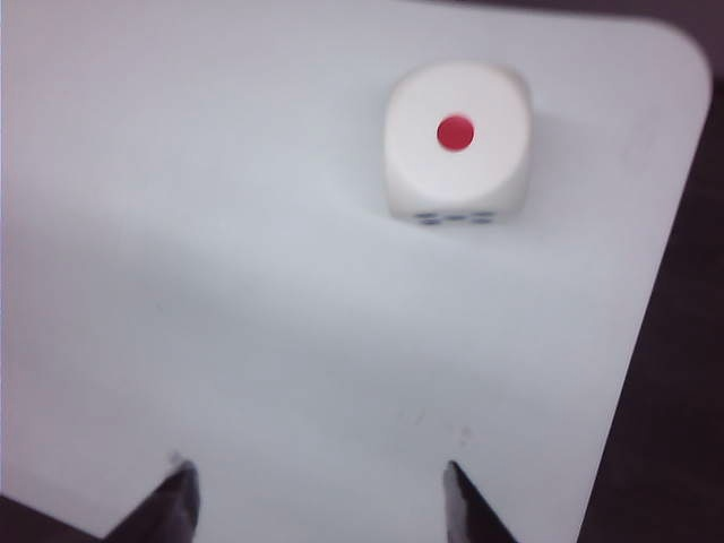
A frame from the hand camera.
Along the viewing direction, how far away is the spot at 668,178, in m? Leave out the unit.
0.345

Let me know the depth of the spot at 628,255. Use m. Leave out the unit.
0.347

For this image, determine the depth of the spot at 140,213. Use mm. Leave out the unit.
409

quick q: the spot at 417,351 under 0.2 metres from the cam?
No.

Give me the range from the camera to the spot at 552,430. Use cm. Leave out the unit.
34.7

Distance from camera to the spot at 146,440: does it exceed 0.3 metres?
Yes.

